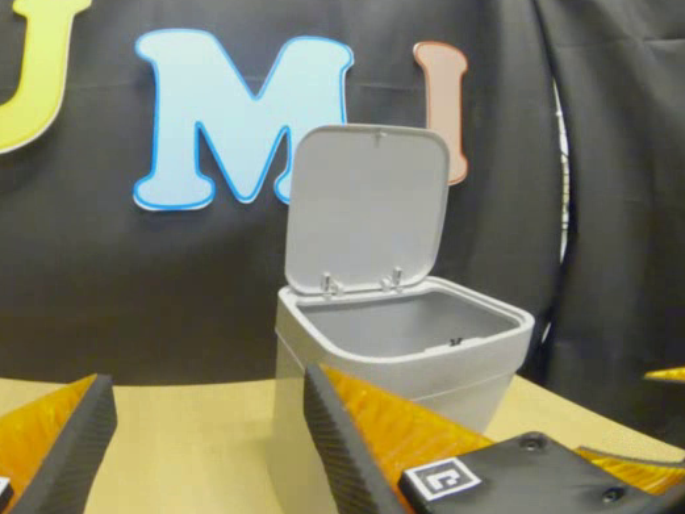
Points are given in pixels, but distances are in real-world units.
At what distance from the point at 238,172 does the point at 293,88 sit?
0.215m

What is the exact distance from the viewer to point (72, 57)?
1.709ft

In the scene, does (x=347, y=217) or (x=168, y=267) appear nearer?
(x=347, y=217)

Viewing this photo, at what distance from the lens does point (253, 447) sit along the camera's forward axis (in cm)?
58.4

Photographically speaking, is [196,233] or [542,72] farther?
[542,72]

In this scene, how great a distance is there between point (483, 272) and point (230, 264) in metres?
0.651

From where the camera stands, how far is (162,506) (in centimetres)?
41.5

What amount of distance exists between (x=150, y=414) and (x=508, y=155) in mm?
1054

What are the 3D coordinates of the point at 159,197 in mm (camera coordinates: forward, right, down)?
(646, -303, -110)

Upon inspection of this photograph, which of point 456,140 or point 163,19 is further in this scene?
point 456,140

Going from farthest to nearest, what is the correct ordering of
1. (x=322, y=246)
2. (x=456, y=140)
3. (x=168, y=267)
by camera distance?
(x=456, y=140)
(x=168, y=267)
(x=322, y=246)

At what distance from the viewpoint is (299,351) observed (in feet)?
1.322

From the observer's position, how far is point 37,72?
0.491 meters

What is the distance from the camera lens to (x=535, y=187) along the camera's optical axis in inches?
42.88

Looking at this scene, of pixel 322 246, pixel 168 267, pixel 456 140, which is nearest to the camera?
pixel 322 246

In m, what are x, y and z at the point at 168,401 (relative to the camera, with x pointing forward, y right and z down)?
(0.677, -0.286, 0.308)

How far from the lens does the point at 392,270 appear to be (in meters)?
0.562

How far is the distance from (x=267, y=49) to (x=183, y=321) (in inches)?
24.07

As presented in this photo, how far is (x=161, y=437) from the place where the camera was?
566 mm

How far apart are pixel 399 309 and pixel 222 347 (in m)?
0.390

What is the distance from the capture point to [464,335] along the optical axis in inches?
19.47

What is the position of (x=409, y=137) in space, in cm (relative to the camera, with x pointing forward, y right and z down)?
(52.6, 9.4, -16.9)

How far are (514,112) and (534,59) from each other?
239 millimetres
